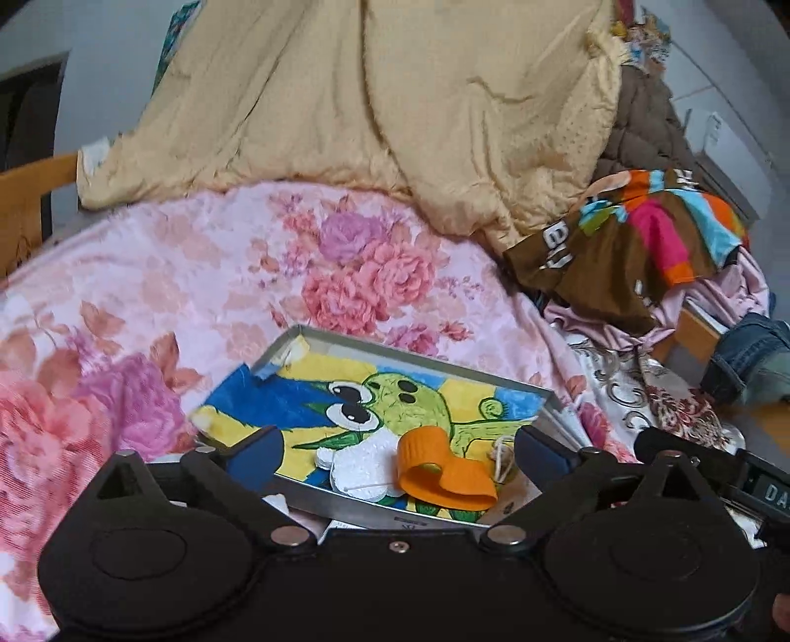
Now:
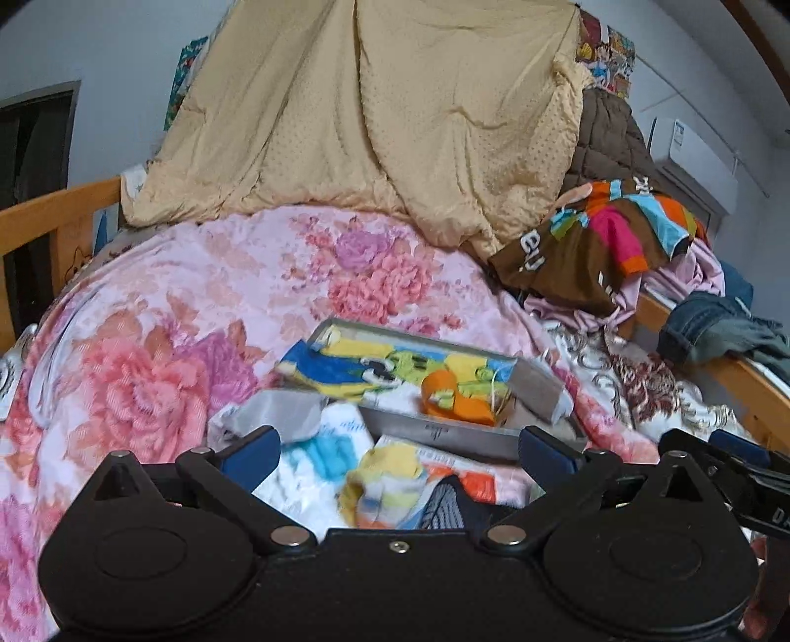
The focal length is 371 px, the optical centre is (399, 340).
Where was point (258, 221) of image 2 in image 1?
[231, 200]
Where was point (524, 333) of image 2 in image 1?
[543, 350]
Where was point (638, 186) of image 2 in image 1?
[681, 180]
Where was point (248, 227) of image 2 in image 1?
[219, 208]
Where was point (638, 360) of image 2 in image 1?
[678, 395]
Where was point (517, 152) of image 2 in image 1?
[543, 129]
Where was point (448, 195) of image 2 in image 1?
[460, 174]
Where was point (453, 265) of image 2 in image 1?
[462, 259]
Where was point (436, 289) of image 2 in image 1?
[439, 288]
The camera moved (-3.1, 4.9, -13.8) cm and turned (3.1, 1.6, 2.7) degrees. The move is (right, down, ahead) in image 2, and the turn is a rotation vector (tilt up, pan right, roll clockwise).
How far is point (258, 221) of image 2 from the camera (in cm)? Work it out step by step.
Same point in image 1: (231, 200)
Lens distortion: too large to triangulate
Estimated depth ~ 74.5 cm
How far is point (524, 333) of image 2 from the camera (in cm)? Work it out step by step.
Same point in image 1: (543, 350)
Lens distortion: small
Corrected for the turn = (543, 350) rotated by (-3.1, -1.6, -2.7) degrees = (532, 363)
Disparity in y = 363 - 333 = 30 px
Pixels from centre = 363 - 340 = 23 px
Depth = (focal length * move down - pixels from centre * move ahead) / disparity = (371 * 4.9 - 23 * (-13.8)) / 30 = (1817.9 - (-317.4)) / 30 = 2135.3 / 30 = 71.2 cm
